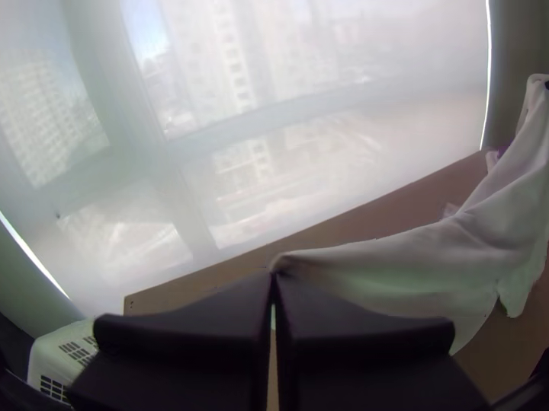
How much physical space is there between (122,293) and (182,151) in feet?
1.885

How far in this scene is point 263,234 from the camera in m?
0.849

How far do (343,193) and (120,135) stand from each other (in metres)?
0.692

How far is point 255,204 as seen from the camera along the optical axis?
2.542 ft

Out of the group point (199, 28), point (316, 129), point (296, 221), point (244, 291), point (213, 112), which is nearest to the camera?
point (244, 291)

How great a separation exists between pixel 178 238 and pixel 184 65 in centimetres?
49.0

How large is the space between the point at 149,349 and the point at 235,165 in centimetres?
66.9

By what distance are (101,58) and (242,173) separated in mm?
478

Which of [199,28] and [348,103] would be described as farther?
[348,103]

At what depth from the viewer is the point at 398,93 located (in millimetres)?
709

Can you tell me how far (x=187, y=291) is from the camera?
51.3cm

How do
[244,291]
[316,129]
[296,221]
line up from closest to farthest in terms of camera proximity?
[244,291] < [316,129] < [296,221]

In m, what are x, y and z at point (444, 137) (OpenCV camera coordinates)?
(0.672, -0.274, 0.862)

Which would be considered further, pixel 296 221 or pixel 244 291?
pixel 296 221

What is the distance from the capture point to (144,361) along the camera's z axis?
1.49 inches

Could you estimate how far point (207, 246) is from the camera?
801 mm

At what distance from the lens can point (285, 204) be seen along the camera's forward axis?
810 millimetres

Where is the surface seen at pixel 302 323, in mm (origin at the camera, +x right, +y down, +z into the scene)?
(6, 24, 48)

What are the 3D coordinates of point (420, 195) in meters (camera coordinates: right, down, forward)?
(0.365, -0.027, 0.587)

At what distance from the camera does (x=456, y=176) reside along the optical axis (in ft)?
1.996

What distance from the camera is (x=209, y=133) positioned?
2.019 ft

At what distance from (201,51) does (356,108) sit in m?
0.452

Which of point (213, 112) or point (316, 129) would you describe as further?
point (316, 129)
